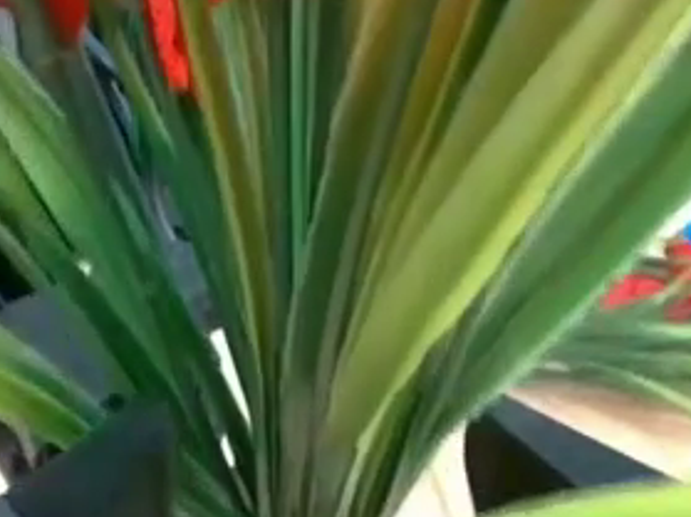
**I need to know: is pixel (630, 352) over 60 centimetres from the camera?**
no

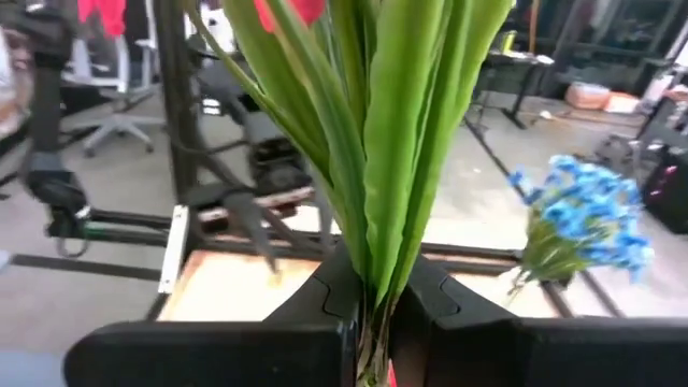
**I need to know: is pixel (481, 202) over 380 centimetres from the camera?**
no

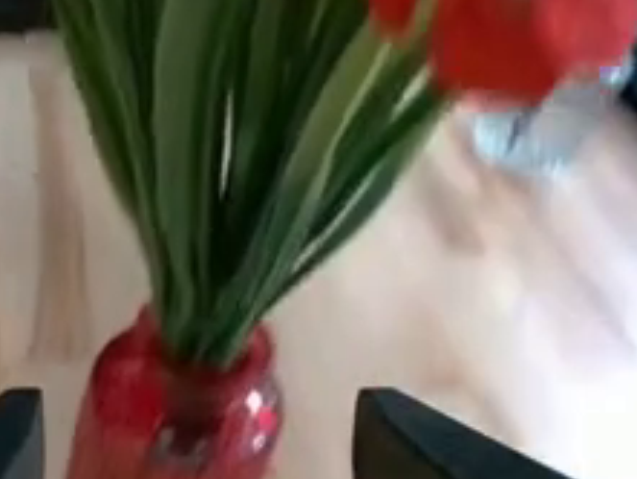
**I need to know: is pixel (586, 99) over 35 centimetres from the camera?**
yes

